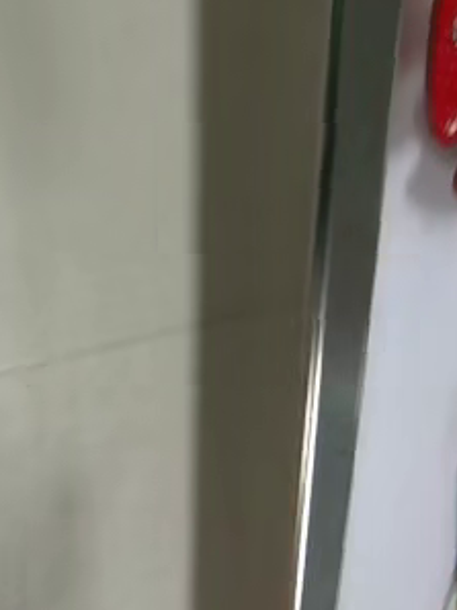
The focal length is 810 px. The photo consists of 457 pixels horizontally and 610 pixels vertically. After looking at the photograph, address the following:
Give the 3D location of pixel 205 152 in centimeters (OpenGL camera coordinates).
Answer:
(-0.4, 2.8, -14.8)

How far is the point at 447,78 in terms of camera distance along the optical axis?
160 millimetres

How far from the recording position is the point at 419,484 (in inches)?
8.83

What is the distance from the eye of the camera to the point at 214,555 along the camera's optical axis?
0.20 metres

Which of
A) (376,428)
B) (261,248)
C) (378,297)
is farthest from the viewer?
(376,428)

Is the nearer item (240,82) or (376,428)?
(240,82)

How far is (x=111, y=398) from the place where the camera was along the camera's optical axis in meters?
0.16

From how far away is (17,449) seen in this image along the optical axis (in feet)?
0.52

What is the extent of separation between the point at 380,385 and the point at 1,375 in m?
0.09

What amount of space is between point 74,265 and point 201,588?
0.10 m

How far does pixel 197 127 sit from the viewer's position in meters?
0.14

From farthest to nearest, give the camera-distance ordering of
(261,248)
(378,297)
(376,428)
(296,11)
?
1. (376,428)
2. (378,297)
3. (261,248)
4. (296,11)

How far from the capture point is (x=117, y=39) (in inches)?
5.14

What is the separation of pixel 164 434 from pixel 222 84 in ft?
0.25

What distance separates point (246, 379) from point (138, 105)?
0.223ft

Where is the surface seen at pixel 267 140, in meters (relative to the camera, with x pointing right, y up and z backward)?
(0.007, 0.031, -0.154)

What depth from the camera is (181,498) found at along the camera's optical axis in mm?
186

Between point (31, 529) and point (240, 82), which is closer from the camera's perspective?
point (240, 82)

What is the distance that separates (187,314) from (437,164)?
0.203 ft

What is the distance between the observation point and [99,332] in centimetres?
15.5

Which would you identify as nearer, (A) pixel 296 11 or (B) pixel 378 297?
(A) pixel 296 11

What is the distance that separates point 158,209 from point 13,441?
54 millimetres

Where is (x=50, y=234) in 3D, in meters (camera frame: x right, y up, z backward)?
(-0.032, 0.013, -0.141)
